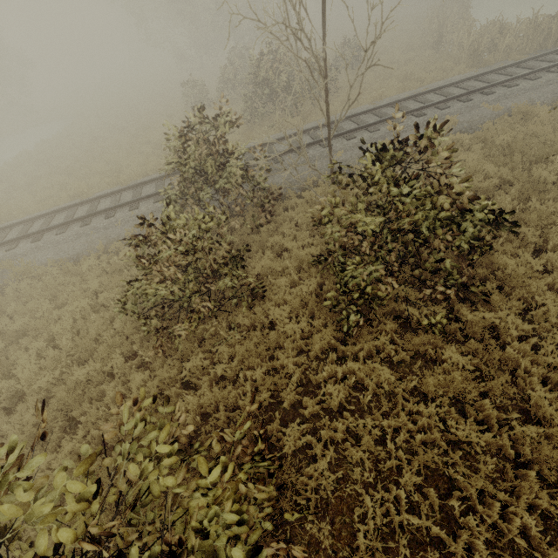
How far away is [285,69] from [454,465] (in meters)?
18.1

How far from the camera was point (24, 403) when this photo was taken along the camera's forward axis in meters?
6.27

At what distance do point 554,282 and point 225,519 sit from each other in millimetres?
7288

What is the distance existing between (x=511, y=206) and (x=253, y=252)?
7.12m

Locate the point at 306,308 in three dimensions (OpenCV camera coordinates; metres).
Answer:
(0.66, 0.71, 6.75)

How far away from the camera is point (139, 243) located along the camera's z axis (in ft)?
18.6

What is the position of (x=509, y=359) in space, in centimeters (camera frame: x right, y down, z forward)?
(415, 145, 502)

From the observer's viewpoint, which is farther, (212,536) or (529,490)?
(529,490)

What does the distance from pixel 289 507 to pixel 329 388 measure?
1.90 m

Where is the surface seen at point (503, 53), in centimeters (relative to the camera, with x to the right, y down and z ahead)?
(1216, -1221, 1511)

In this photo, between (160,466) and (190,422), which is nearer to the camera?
(160,466)

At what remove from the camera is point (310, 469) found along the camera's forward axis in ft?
15.1

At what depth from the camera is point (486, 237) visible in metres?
4.54

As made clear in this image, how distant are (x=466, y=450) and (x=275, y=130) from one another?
47.5 feet

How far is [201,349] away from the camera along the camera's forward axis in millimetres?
6344

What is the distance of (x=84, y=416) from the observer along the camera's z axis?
608cm

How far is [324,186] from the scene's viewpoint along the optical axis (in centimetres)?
1008

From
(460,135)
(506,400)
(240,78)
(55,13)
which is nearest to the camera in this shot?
(506,400)

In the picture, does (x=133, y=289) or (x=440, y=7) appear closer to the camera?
(x=133, y=289)

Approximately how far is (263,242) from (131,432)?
5.96 m

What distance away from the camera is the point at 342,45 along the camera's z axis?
61.9 feet

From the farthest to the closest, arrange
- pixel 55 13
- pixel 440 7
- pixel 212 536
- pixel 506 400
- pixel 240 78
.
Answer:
pixel 55 13 > pixel 440 7 > pixel 240 78 > pixel 506 400 > pixel 212 536

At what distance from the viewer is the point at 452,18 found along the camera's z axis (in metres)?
20.5
